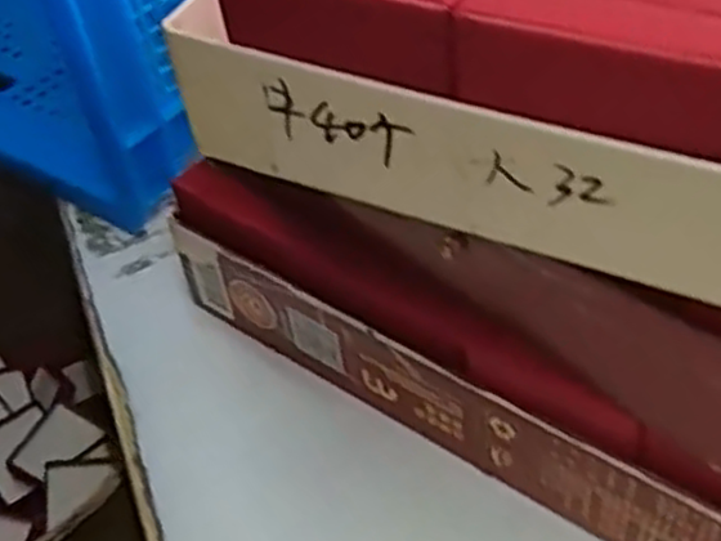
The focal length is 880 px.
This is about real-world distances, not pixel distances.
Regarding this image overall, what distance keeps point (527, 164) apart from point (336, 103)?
7.3 centimetres

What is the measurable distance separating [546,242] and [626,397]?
4.02 inches

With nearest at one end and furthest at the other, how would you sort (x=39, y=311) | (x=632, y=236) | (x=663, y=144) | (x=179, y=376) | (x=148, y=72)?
(x=663, y=144) < (x=632, y=236) < (x=179, y=376) < (x=148, y=72) < (x=39, y=311)

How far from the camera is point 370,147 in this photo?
325mm

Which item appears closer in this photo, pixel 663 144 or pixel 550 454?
pixel 663 144

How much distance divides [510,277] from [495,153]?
10.4 cm

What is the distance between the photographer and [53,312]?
3.817ft

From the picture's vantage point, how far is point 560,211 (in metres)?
0.301

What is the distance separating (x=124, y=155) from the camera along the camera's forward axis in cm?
61.6

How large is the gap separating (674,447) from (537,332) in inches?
3.02

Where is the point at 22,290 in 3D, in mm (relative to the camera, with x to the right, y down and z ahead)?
(-420, 25, 1143)

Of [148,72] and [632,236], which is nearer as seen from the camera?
[632,236]

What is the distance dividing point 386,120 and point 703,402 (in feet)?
0.551

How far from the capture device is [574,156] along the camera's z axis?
0.281 meters

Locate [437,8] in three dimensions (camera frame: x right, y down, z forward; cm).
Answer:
(2.4, -8.1, 27.3)

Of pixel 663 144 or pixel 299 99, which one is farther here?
pixel 299 99

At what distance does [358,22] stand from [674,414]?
0.205 meters

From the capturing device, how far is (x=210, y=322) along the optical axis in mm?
563

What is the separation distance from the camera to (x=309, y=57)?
1.016 ft

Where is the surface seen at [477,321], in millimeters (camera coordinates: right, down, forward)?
(57, 25, 425)

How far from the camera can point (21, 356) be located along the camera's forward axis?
1.175m

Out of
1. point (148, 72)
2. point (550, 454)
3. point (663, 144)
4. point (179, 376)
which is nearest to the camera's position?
point (663, 144)

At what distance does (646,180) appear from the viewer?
272 millimetres
